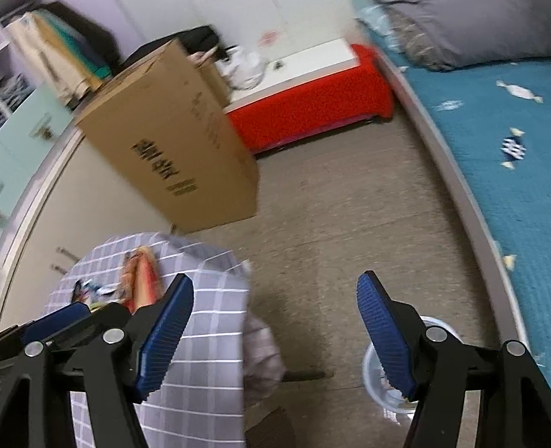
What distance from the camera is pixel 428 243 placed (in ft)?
3.23

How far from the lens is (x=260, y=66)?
134.7 centimetres

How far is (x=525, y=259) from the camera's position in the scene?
441mm

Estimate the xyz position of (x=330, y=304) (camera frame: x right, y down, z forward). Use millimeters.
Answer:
(197, 293, 1028)

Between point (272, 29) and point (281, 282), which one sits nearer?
point (281, 282)

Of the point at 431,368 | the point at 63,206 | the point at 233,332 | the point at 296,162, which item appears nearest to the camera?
the point at 431,368

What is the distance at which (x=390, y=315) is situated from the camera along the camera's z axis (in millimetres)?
87

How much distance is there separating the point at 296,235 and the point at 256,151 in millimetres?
556

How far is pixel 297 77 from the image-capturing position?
48.70 inches

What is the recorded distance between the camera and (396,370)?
7.5 centimetres

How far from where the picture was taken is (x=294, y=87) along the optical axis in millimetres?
1254

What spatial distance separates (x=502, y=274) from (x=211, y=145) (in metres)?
1.05

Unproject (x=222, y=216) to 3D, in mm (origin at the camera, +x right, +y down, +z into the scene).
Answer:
(-253, -35, 1410)

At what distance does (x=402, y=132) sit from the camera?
1.32 metres

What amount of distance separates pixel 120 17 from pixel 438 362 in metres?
1.75

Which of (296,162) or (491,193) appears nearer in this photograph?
(491,193)

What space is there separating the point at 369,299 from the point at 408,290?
0.95 meters

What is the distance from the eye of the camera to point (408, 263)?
3.229 feet

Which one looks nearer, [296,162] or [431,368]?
[431,368]

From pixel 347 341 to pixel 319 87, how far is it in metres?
1.06

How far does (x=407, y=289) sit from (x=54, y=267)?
1219 millimetres

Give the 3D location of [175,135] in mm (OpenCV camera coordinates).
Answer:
(-376, -328, 1034)

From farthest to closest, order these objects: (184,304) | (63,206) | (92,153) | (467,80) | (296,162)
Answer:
(296,162), (92,153), (63,206), (467,80), (184,304)
